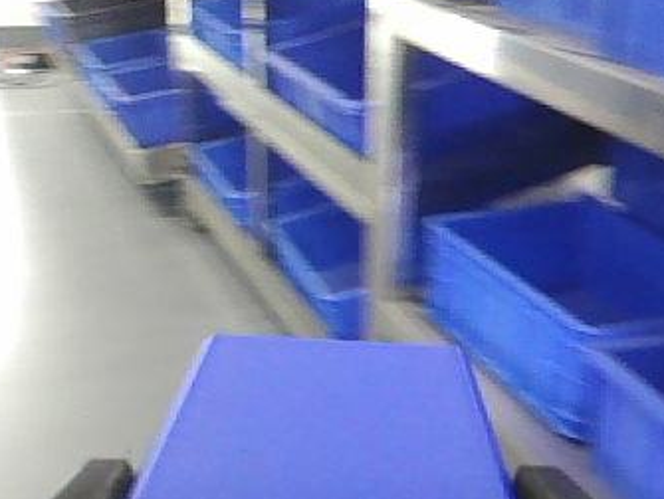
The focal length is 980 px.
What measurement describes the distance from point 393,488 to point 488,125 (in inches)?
62.97

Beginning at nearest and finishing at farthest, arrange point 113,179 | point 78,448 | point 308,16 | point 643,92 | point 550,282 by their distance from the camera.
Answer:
point 643,92, point 550,282, point 78,448, point 308,16, point 113,179

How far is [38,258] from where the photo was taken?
2776 mm

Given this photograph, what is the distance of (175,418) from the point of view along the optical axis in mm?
132

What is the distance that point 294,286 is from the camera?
7.207ft

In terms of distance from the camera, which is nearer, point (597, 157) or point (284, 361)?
point (284, 361)

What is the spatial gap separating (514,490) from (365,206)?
1.620m

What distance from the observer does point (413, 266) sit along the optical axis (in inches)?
66.03

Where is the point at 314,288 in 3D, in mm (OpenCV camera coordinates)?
(-36, 80, 2011)

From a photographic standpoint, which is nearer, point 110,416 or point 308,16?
point 110,416

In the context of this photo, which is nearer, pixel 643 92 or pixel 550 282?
pixel 643 92

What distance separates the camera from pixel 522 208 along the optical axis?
159.0cm

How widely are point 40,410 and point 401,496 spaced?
2045 millimetres

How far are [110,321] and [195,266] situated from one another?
0.387 metres

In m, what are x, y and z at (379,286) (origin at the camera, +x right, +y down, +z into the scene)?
(0.083, 0.064, 1.692)

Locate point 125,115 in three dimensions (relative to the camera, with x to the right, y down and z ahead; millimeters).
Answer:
(-620, -402, 2985)

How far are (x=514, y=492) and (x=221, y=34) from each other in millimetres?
2412

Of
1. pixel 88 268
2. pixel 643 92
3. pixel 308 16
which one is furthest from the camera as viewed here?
pixel 88 268

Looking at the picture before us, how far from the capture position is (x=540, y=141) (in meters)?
1.729

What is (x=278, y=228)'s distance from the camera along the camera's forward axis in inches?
88.42

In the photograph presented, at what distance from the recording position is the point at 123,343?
231.7 cm

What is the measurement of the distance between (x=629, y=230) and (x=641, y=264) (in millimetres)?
55

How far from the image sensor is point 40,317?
243.9 cm
